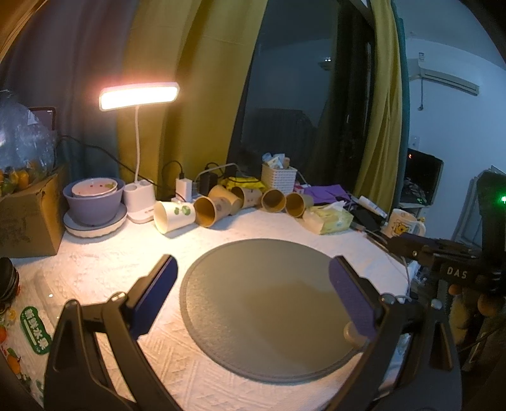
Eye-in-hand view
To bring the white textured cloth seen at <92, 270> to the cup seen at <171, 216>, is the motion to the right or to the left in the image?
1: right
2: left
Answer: 1
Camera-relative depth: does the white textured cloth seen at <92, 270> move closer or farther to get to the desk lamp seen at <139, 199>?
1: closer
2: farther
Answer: 2
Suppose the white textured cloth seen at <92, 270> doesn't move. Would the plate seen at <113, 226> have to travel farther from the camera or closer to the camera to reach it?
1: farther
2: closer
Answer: 2
